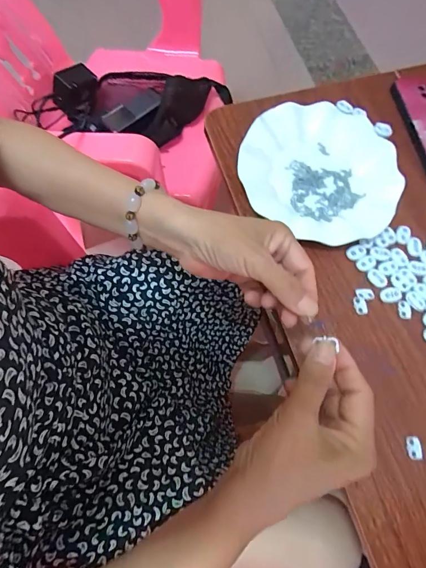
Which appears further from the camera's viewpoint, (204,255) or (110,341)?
(110,341)

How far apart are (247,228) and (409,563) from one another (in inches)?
12.72

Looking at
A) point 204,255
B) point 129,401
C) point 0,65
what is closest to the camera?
point 204,255

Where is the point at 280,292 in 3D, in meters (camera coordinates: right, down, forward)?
(0.051, 0.006, 0.266)

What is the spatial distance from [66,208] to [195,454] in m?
0.336

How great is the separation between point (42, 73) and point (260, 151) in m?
0.543

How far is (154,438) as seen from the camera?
440 mm

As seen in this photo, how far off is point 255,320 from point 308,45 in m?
1.233

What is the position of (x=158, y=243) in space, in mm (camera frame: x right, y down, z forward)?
(-48, -36, 291)

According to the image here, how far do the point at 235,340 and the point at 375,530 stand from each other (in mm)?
344

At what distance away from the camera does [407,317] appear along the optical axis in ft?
1.239

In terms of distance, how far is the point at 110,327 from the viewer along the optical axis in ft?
1.513

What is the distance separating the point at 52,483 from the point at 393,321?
37.6cm

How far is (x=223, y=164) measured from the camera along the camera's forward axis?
1.395 ft

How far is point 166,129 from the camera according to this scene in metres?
0.692

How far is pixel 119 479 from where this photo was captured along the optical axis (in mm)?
393

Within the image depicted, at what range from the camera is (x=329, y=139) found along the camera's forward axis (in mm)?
433

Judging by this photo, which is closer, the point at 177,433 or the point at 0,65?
the point at 177,433

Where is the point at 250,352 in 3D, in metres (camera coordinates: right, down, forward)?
(0.088, 0.165, 0.852)

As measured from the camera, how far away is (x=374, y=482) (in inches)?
12.96

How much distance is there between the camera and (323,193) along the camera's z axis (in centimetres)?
41.1

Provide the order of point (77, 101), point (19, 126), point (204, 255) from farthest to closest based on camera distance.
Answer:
point (77, 101)
point (19, 126)
point (204, 255)

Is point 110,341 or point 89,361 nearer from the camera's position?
point 89,361
